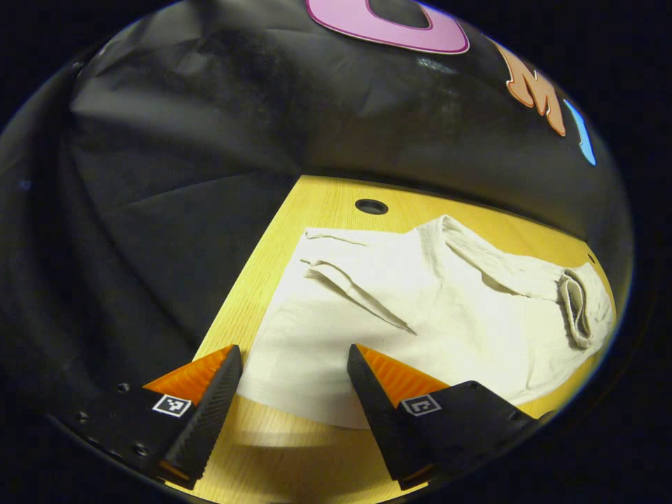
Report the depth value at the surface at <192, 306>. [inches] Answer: It's 17.7 in away.
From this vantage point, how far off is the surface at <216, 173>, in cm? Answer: Looks like 33.5 cm.
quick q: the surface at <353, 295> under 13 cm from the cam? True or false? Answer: False
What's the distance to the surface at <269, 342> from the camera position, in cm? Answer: 16.4 cm or so.
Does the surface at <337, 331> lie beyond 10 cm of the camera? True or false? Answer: True
